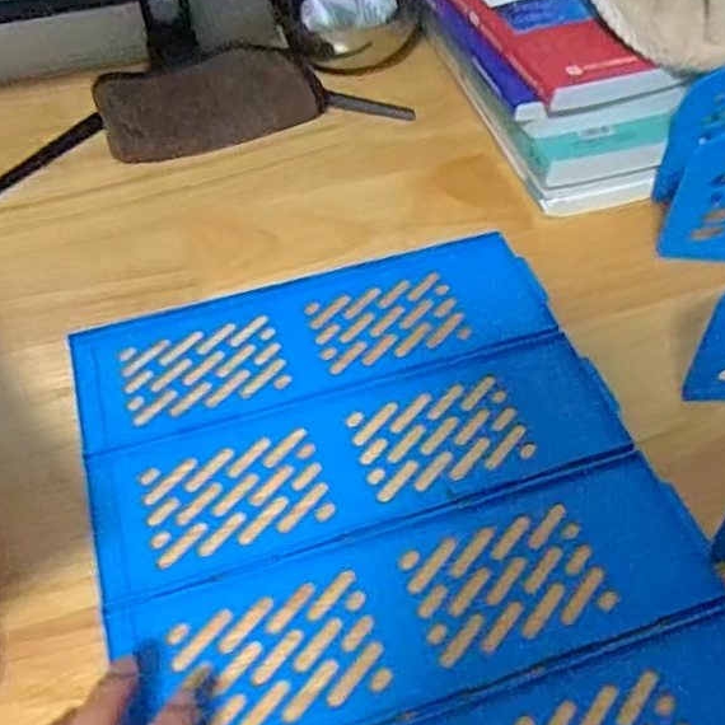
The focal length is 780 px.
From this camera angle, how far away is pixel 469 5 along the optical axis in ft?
1.57

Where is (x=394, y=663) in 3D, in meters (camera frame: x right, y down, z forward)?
(0.013, 0.122, 0.319)

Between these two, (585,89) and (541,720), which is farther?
(585,89)

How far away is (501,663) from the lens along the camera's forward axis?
1.053 ft

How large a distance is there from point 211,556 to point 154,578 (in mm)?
26

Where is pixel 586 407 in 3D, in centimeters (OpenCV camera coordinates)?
(11.2, 2.2, 38.9)

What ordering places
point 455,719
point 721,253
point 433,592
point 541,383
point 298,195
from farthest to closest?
point 298,195 → point 721,253 → point 541,383 → point 433,592 → point 455,719

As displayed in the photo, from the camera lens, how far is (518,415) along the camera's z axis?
391 mm

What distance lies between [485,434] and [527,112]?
0.615ft

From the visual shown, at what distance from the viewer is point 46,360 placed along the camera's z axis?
1.341 feet

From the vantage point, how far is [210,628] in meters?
0.33

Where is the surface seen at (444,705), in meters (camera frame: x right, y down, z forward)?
(0.032, 0.135, 0.310)

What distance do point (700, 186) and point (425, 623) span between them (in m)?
0.28

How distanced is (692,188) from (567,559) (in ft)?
0.73

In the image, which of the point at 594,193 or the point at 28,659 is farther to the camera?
the point at 594,193

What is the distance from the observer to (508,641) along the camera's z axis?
1.071ft

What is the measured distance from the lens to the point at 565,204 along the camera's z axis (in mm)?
468

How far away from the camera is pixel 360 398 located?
401 millimetres

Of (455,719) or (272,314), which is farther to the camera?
(272,314)

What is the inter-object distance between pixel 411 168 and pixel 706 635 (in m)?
0.33

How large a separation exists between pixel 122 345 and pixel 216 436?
0.262 ft

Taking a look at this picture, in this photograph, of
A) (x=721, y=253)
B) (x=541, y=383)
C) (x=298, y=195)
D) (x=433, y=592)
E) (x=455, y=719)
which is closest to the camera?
(x=455, y=719)

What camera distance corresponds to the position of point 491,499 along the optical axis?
1.206 ft
